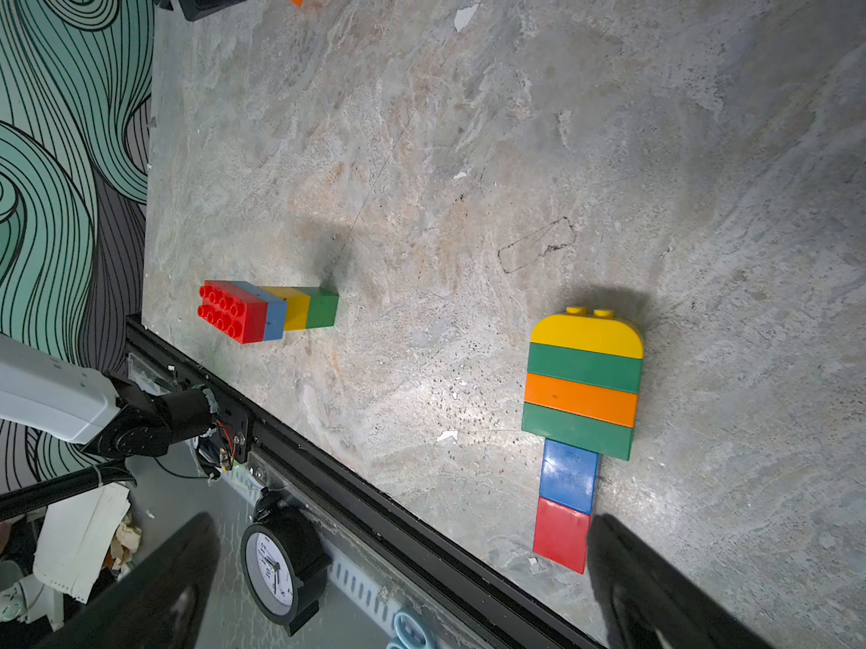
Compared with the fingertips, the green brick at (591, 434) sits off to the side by 12cm right.
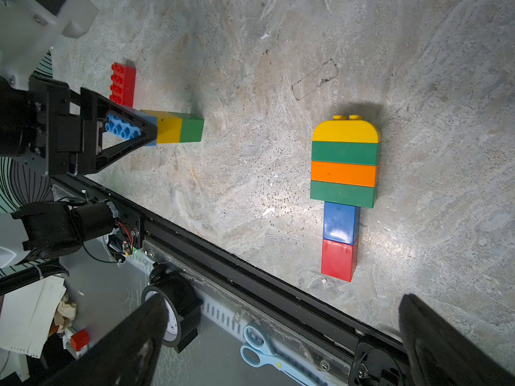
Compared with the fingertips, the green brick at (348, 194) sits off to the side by 7cm right.
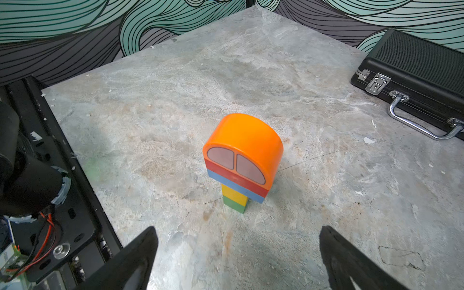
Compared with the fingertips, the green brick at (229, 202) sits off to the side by 1cm left.
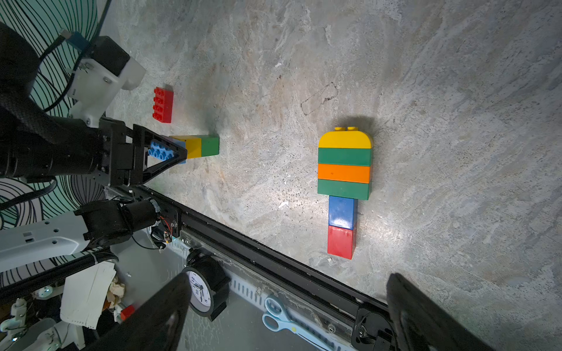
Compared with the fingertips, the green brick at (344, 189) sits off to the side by 7cm right.
